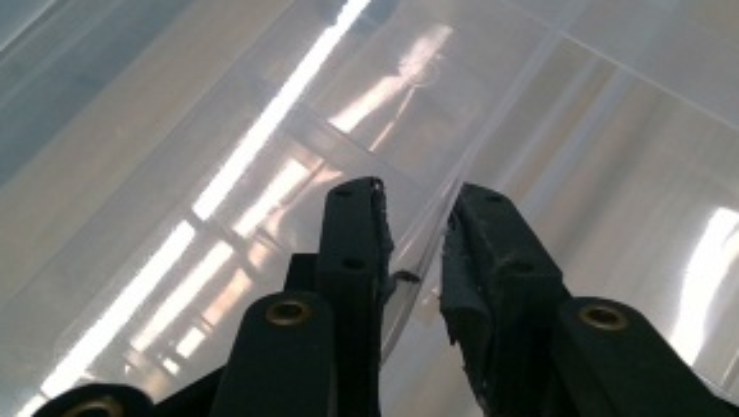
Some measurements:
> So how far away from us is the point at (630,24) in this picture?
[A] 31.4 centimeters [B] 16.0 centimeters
A
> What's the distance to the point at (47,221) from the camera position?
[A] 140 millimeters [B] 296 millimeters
B
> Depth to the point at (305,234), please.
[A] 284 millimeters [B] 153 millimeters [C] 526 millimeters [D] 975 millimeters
A
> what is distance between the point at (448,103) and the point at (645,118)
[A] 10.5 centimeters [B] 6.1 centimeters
A
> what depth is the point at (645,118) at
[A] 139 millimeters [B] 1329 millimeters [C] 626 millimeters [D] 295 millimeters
D
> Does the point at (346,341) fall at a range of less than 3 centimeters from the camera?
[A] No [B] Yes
A
